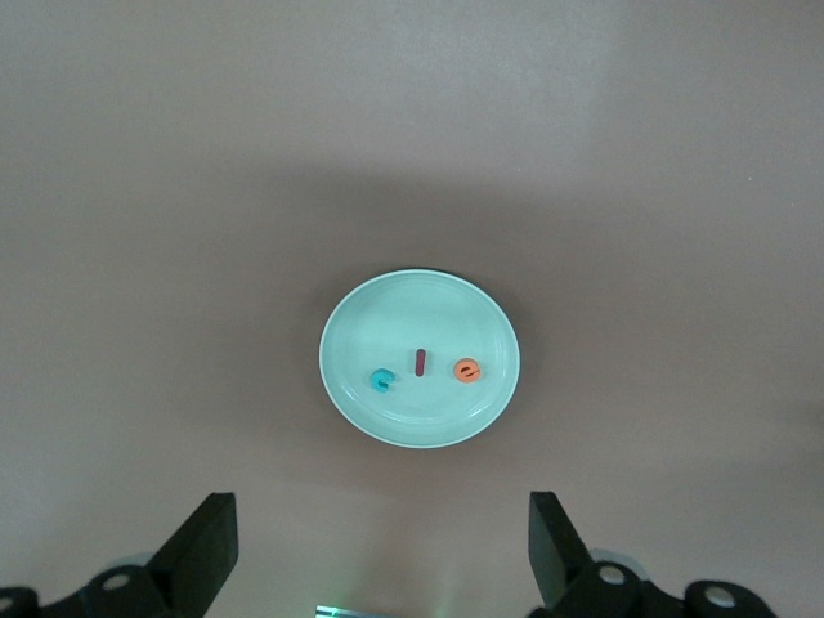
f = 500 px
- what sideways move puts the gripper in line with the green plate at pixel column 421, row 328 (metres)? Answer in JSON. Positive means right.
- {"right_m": 0.015}
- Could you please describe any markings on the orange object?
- The orange object has dark, slit-like marks on it.
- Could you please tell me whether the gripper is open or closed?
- The gripper is open.
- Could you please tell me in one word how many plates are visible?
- One
